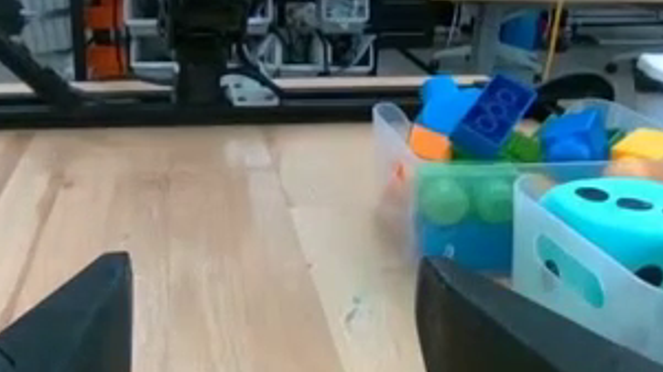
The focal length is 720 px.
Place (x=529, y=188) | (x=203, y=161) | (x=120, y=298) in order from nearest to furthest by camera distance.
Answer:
(x=120, y=298) < (x=529, y=188) < (x=203, y=161)

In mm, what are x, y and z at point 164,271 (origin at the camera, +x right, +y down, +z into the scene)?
(-111, 57, 461)

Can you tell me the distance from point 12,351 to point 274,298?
37.9 cm

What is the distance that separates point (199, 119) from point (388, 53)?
3419mm

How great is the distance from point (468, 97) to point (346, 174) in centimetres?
15.0

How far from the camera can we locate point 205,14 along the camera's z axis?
2.272 feet

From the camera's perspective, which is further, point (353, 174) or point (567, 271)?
point (353, 174)

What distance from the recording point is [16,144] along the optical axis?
662 mm

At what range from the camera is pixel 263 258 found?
0.487m

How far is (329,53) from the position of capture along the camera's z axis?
7.826 feet

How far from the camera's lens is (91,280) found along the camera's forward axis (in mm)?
91

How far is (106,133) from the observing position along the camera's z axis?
2.301ft

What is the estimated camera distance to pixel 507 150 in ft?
1.670

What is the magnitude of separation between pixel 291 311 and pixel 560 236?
0.154m

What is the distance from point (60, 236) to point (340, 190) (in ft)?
0.758

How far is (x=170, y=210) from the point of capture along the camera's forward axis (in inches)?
21.63

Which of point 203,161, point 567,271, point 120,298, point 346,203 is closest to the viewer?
point 120,298

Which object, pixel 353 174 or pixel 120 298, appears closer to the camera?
pixel 120 298

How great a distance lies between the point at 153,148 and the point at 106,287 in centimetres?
60.2

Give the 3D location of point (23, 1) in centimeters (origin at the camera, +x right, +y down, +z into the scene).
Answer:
(-120.1, -72.2, 259.8)

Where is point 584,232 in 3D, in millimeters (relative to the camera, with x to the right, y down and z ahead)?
(124, 23, 381)

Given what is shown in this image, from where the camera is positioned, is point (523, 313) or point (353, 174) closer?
point (523, 313)

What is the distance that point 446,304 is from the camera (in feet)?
0.321
